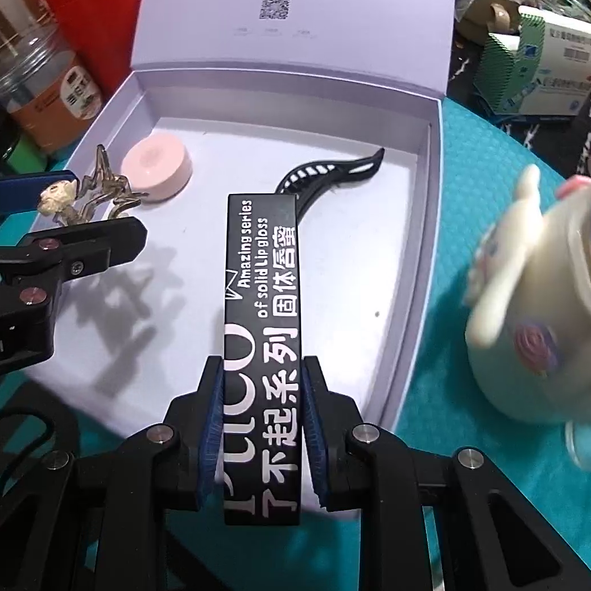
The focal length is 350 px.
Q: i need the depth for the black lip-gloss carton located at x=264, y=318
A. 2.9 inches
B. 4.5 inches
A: B. 4.5 inches
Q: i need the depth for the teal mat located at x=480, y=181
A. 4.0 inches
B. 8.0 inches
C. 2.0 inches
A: B. 8.0 inches
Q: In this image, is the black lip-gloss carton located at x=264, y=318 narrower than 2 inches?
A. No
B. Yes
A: B. Yes
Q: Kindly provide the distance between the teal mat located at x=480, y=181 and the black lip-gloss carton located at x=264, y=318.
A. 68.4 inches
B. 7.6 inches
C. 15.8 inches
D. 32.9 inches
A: B. 7.6 inches
